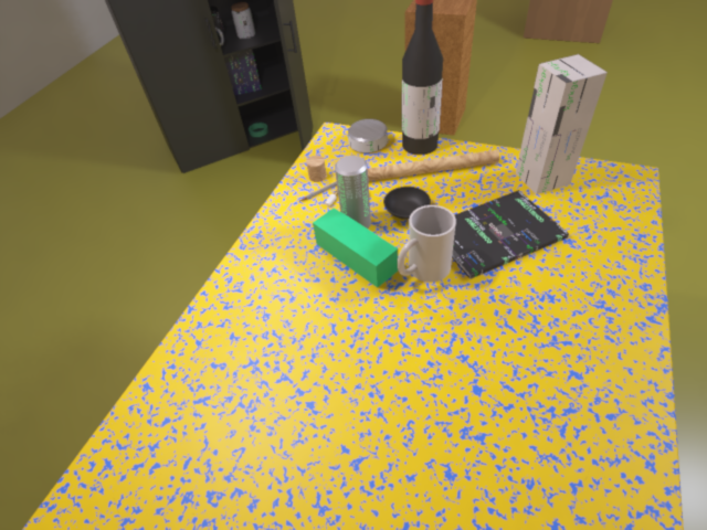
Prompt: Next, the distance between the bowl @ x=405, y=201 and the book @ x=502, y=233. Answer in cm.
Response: I get 19 centimetres.

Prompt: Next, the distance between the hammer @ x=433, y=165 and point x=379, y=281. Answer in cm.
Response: I get 31 centimetres.

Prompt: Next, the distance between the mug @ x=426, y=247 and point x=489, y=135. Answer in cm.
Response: I get 181 centimetres.

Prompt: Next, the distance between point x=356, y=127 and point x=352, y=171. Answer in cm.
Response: I get 31 centimetres.

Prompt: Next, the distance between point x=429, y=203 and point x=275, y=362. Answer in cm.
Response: I get 39 centimetres.

